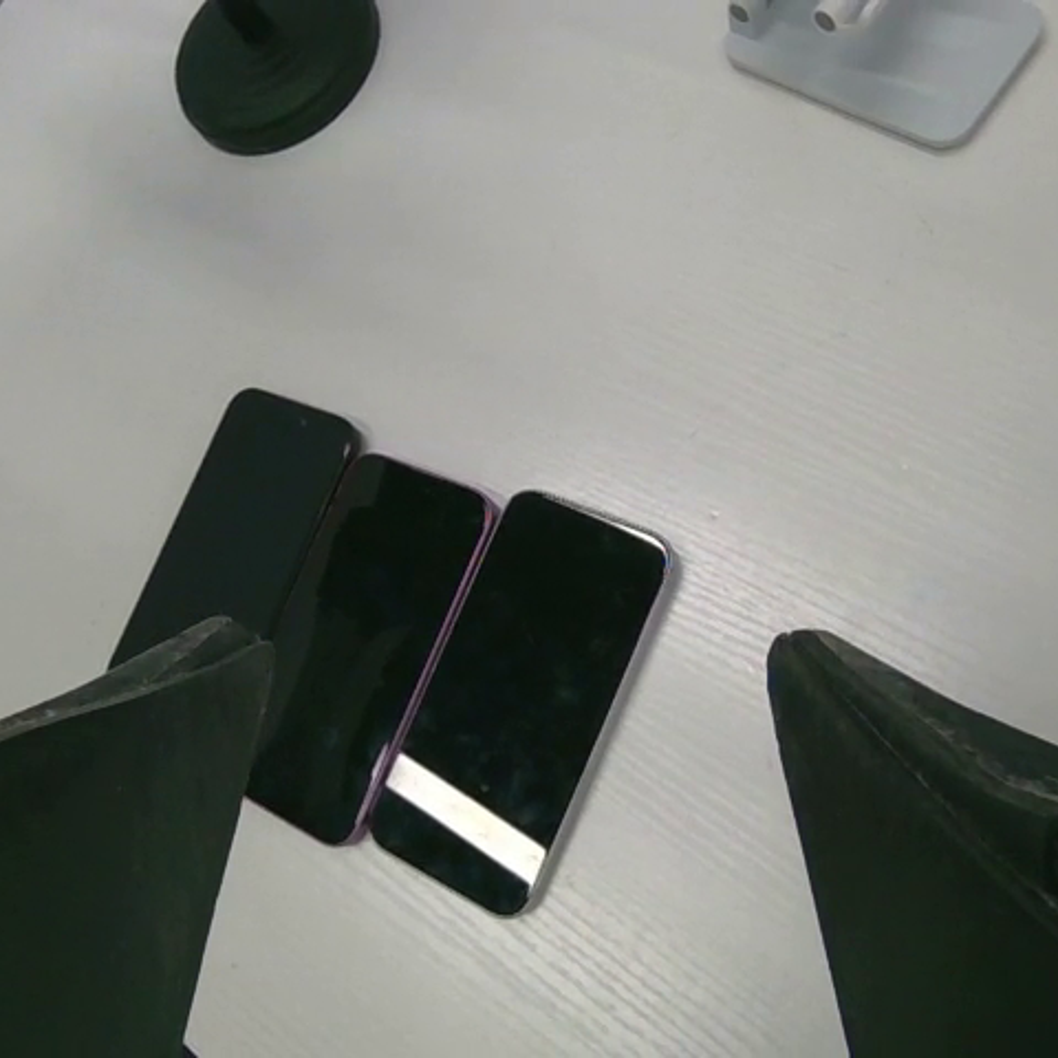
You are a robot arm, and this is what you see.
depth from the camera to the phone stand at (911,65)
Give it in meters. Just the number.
0.368
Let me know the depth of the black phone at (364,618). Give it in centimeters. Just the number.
37.5
